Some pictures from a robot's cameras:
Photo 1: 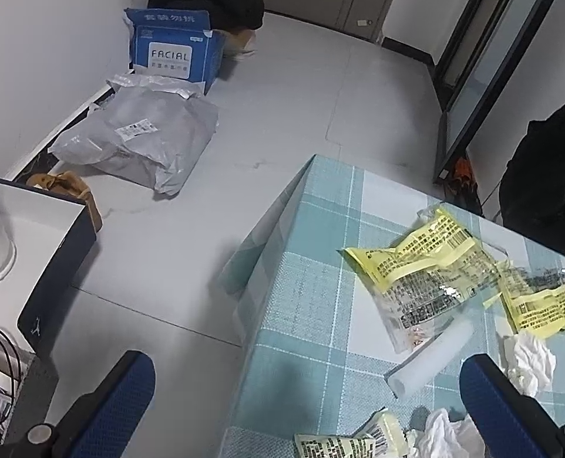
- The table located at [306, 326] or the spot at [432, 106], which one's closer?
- The table located at [306, 326].
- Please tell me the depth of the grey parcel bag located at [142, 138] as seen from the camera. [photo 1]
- 79.3cm.
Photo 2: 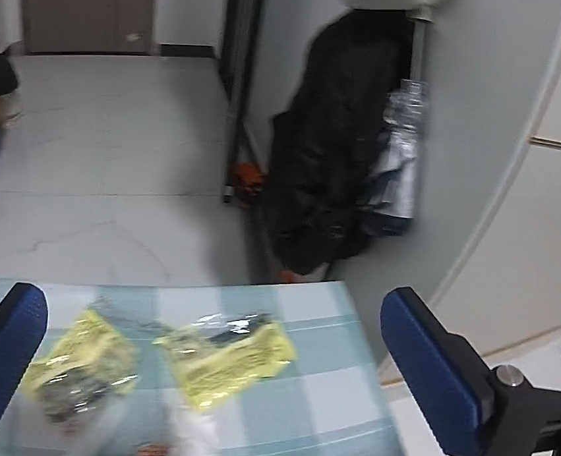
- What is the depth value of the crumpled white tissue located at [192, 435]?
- 33.1cm.
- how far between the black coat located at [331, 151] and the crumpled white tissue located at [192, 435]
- 41.2cm.
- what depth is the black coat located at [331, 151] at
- 57.5cm.
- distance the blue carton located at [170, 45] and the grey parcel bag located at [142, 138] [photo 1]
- 46.7cm.
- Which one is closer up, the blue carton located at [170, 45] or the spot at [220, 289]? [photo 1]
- The spot at [220, 289].
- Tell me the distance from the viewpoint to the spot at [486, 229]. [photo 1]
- 37.2cm.
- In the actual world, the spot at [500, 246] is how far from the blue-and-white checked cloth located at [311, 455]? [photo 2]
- 38.3cm.
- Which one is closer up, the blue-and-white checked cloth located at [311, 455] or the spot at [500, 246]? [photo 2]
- The blue-and-white checked cloth located at [311, 455].
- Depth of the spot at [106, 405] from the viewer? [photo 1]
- 7.5cm.
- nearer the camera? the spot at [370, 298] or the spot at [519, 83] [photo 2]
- The spot at [519, 83].
